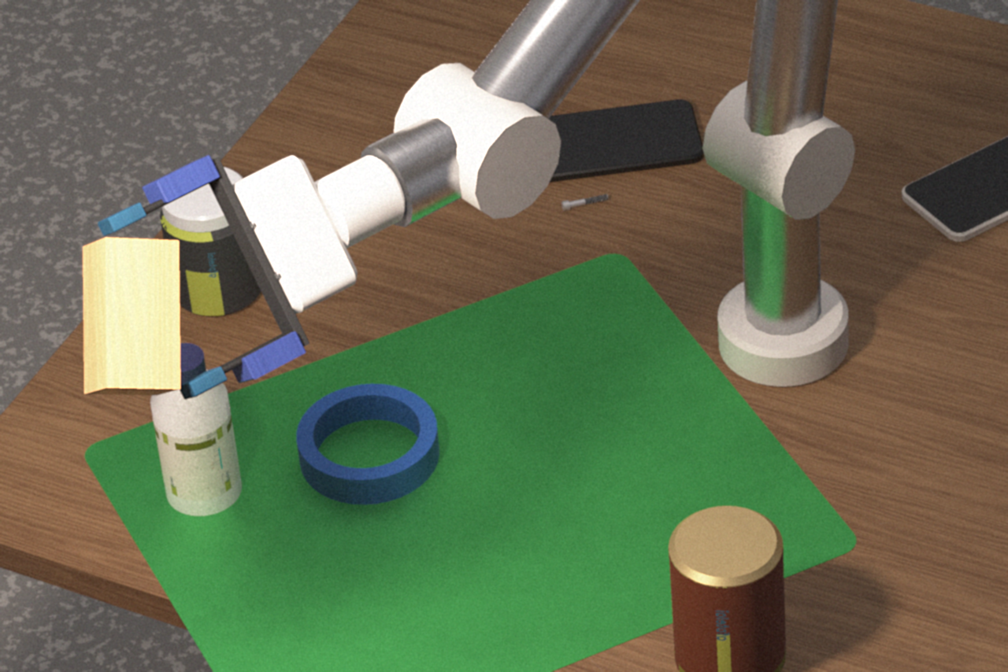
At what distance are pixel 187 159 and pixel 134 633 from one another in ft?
2.25

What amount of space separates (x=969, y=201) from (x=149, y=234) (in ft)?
4.07

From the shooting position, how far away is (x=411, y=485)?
105.64 inches

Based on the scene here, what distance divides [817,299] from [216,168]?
1.936 ft

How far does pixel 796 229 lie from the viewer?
2.67 metres

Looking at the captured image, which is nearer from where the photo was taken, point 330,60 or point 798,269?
point 798,269

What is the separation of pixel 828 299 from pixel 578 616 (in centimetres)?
33.2

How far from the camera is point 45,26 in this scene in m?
4.17

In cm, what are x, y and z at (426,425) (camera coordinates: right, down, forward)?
(-5.5, 6.3, 270.3)

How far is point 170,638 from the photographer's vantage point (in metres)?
3.46

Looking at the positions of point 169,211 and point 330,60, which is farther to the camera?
point 330,60

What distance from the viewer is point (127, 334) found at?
7.409 ft

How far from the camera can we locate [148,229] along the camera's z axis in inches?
153.30

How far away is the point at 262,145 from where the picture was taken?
299.4 cm

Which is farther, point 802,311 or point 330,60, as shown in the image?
point 330,60

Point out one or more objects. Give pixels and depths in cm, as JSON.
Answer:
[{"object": "can", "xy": [728, 592], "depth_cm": 245.2}]

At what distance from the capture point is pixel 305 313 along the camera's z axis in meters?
2.84

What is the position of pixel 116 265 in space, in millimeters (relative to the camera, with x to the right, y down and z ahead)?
(-229, -42, 2260)
